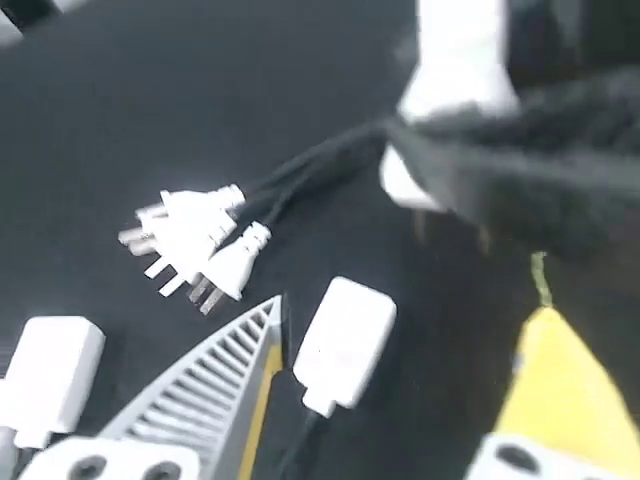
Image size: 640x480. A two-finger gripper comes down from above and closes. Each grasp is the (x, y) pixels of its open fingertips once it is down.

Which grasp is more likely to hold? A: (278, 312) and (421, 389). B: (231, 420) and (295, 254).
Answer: A

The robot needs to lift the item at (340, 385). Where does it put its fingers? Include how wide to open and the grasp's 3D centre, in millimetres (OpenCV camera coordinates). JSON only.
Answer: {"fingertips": [[292, 331], [399, 379]], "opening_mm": 54, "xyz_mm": [16, 56, 211]}

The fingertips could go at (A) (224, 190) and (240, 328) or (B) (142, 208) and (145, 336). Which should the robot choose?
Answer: A

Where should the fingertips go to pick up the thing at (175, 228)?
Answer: [[149, 257], [289, 235]]

